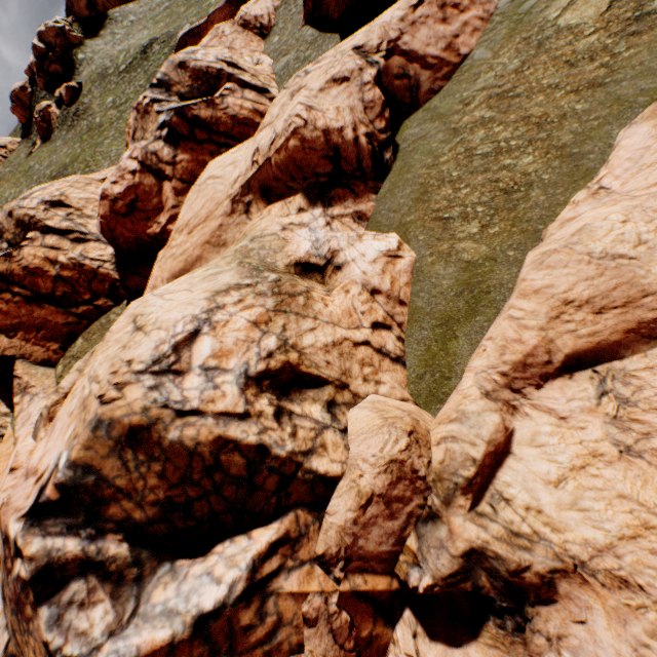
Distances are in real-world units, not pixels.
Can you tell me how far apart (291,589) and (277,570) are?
0.46m

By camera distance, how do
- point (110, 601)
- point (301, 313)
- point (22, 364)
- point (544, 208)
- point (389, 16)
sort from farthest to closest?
point (22, 364)
point (389, 16)
point (544, 208)
point (301, 313)
point (110, 601)

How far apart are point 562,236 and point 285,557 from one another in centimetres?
959

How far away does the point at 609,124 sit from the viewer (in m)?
10.6

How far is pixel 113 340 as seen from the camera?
952 centimetres

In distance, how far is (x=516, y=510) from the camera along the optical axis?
6.61 meters

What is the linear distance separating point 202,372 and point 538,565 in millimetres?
7831

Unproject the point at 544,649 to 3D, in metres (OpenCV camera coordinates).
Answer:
(3.95, 5.86, 6.00)

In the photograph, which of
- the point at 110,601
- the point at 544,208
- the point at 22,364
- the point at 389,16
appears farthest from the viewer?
the point at 22,364

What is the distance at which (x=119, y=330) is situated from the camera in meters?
9.83

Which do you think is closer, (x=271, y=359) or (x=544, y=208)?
(x=271, y=359)

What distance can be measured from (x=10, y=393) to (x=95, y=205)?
1587 cm

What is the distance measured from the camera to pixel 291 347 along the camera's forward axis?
349 inches

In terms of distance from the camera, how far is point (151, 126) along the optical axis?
21.6m

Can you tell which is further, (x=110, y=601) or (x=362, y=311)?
(x=362, y=311)

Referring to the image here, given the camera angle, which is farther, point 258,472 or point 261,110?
point 261,110

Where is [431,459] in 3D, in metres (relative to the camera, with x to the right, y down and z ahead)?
(2.41, 3.06, 7.68)

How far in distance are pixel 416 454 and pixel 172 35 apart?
58.5 metres

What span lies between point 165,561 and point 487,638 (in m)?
6.93

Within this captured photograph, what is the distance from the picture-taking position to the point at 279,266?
11.8 metres

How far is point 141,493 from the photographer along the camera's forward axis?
7230 mm

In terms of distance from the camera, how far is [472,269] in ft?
35.8

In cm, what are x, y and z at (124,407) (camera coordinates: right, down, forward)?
(-448, 173, 722)
